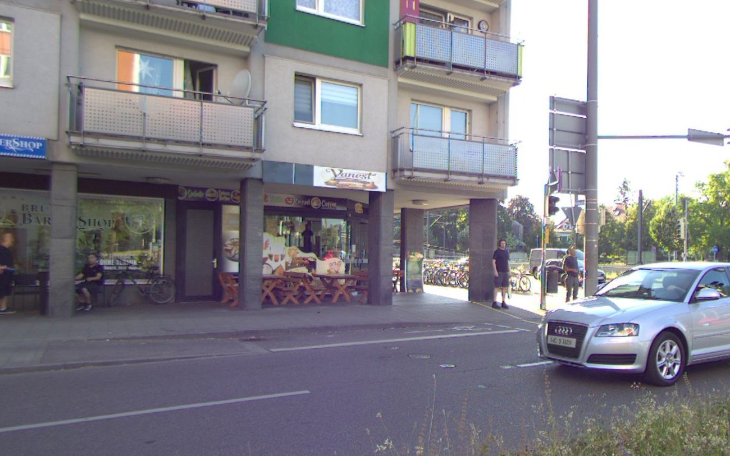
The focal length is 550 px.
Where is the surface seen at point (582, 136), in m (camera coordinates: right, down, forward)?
(7.64, -3.12, 18.72)

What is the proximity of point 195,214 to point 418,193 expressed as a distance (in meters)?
6.43

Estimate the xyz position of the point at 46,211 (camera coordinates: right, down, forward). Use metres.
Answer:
(-6.40, -0.32, 12.23)

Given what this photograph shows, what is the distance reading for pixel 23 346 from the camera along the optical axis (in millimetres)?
8724

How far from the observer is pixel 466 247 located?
55.8 feet

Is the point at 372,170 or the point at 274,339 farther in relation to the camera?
the point at 372,170

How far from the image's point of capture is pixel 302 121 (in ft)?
47.1

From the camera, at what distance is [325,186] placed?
53.1 ft

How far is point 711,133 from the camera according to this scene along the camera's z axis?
813 inches

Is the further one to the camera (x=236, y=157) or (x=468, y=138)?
(x=468, y=138)

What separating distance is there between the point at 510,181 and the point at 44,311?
38.2 feet

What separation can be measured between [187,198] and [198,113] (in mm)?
4042

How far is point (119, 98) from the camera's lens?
12.0 m

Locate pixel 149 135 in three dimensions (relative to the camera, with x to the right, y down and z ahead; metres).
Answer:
(-4.57, -1.90, 12.69)

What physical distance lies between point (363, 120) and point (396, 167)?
1502 millimetres

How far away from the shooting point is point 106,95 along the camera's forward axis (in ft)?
39.0

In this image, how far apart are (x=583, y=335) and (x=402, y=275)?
14572 millimetres

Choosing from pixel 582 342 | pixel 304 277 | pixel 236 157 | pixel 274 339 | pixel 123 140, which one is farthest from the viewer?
pixel 304 277

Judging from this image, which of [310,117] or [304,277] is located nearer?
[310,117]

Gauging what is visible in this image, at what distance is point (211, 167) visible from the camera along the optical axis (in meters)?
13.4

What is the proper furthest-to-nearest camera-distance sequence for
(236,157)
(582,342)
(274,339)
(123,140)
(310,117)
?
(310,117)
(236,157)
(123,140)
(274,339)
(582,342)

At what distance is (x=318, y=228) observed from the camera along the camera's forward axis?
78.6 feet

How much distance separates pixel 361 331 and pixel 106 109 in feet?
21.8
